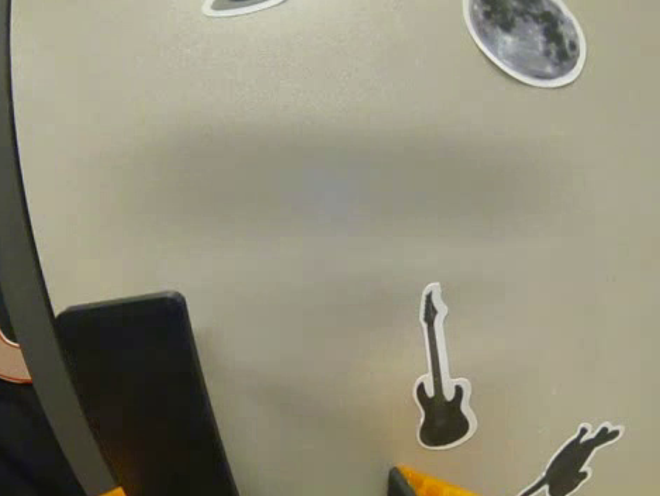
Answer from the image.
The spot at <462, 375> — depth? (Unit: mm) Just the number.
133
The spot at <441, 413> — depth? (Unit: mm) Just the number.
134
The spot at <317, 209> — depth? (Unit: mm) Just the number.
120
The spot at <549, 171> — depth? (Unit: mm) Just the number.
127
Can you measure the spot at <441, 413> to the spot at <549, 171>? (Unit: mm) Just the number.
91
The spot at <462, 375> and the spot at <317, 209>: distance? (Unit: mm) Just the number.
72
